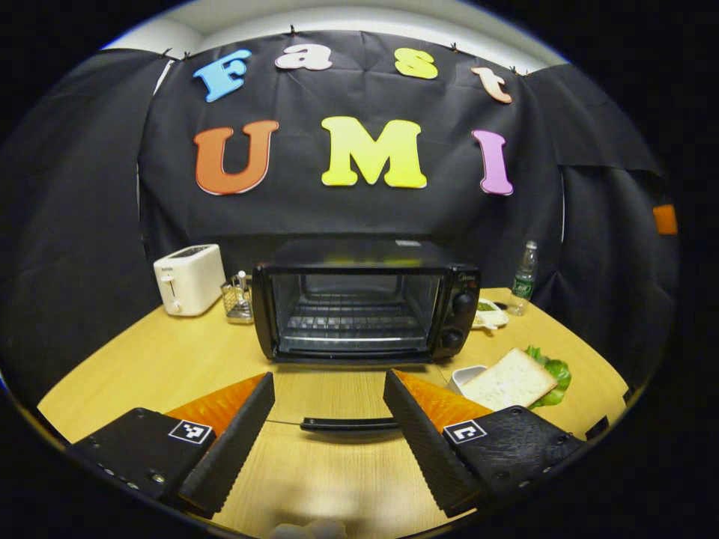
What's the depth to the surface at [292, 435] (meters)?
The surface at [292, 435] sits about 0.207 meters away.

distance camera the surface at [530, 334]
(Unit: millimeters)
Close to 408 millimeters.

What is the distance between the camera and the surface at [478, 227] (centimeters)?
69.6 centimeters.

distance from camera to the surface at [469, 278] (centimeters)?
It's 29.6 centimeters away.

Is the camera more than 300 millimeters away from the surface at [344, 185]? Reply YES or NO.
YES

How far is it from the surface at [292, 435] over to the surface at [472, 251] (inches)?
The distance is about 28.9 inches.

